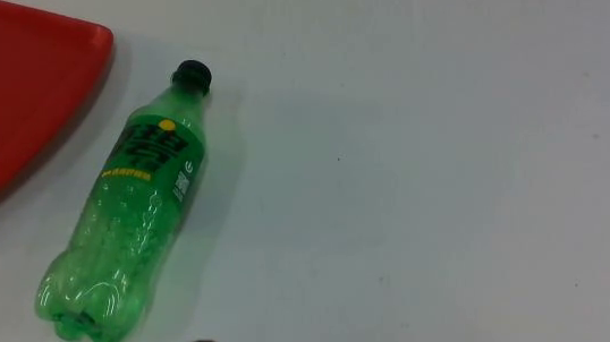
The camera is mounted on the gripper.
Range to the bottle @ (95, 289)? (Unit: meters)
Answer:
around 0.405 m
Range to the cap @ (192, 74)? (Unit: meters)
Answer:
around 0.543 m
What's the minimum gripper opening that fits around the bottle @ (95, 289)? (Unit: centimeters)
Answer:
around 6.1 cm
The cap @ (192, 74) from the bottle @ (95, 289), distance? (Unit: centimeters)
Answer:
around 21.0 cm
